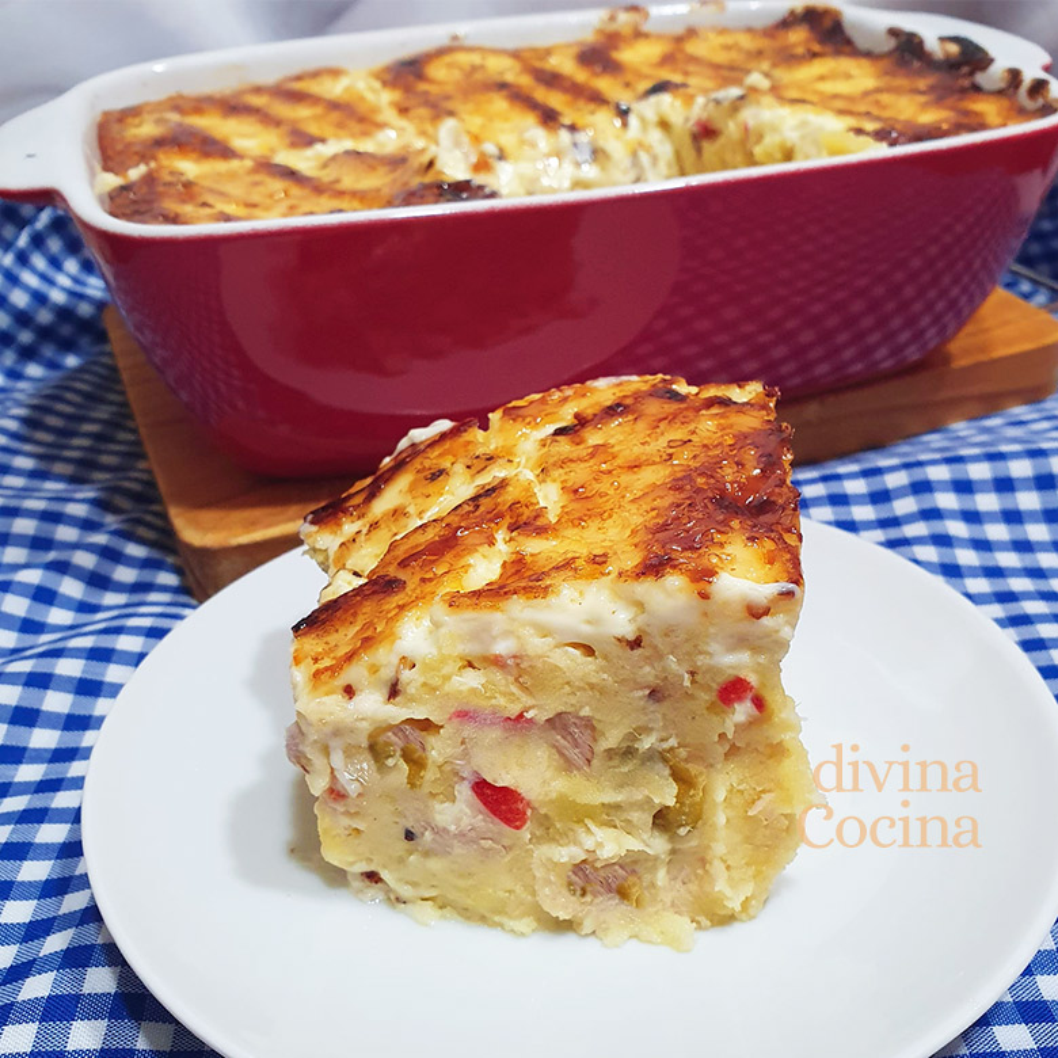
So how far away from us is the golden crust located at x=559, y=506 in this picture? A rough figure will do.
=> Roughly 31 cm
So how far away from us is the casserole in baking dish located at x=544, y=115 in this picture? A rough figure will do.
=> Roughly 47 cm
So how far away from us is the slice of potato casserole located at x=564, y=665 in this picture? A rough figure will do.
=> Roughly 29 cm
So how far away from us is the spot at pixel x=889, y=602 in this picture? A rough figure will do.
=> Roughly 35 cm
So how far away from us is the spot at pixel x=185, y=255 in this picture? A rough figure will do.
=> Roughly 38 cm
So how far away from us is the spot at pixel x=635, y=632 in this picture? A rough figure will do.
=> Roughly 29 cm
